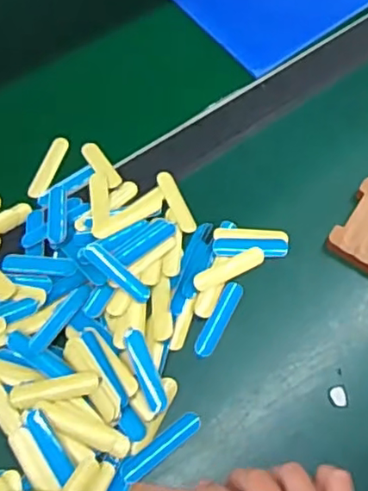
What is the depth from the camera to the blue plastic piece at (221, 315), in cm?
45.1
